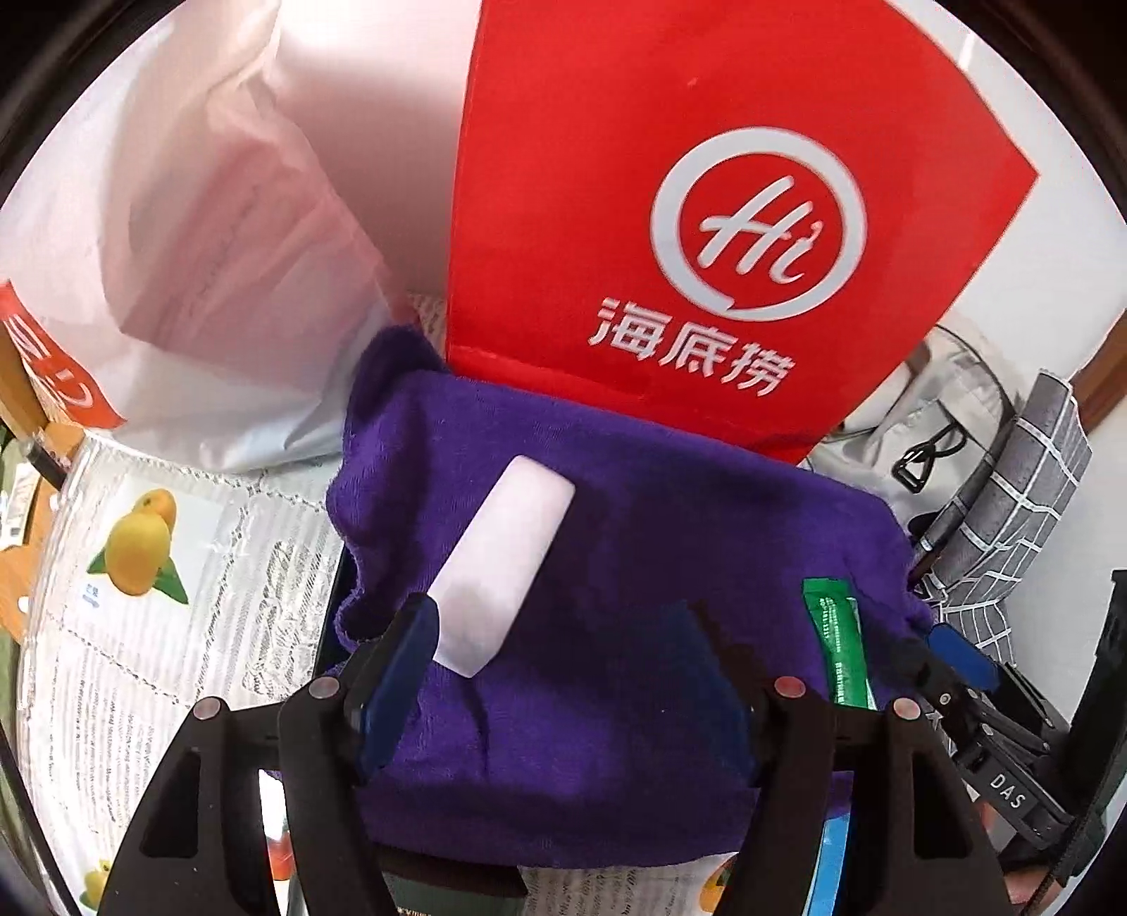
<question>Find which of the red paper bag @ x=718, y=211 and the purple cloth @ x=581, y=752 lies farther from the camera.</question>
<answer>the purple cloth</answer>
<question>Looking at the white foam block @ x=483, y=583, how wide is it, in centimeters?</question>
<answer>3.0 cm</answer>
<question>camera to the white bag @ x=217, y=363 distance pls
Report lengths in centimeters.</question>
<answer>11.3 cm</answer>
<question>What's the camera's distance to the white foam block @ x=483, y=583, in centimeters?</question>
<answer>14.2 cm</answer>
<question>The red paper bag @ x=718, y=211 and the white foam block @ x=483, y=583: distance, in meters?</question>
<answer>0.154 m</answer>
